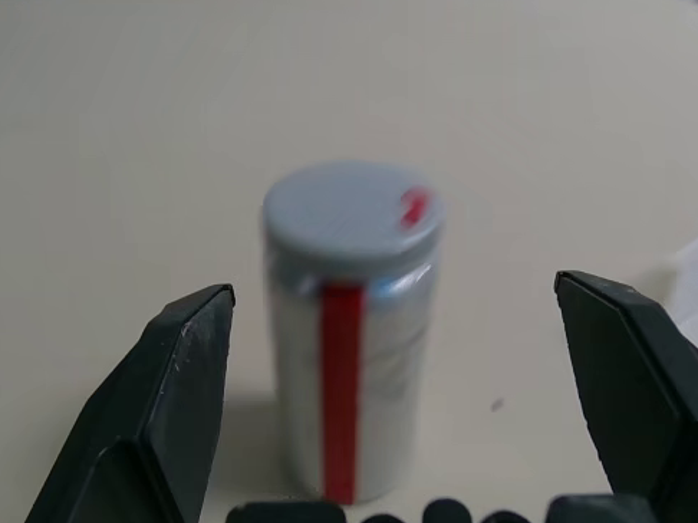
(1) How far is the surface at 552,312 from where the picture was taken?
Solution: ~299 mm
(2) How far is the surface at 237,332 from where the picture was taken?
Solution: ~278 mm
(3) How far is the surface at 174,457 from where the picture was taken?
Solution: ~86 mm
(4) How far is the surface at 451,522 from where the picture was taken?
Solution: ~60 mm
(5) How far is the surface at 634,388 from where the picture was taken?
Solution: ~88 mm
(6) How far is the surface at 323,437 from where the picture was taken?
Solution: ~178 mm
